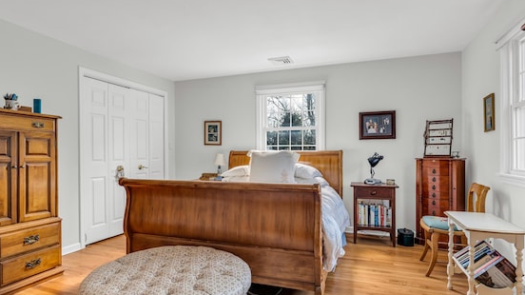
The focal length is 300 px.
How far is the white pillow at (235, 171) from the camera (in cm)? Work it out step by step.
Edges: (222, 173), (249, 171)
Real size ~ 37.3 cm
Size in pixels = sqrt((249 - 222)**2 + (173 - 171)**2) = 27 px
Distance from the camera = focal length * real size / size in pixels = 300 * 37.3 / 27 = 414.4 cm
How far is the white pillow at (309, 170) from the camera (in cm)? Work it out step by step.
Edges: (294, 170), (322, 174)
Real size ~ 35.7 cm
Size in pixels = sqrt((322 - 294)**2 + (174 - 170)**2) = 28 px
Distance from the camera = focal length * real size / size in pixels = 300 * 35.7 / 28 = 382.5 cm
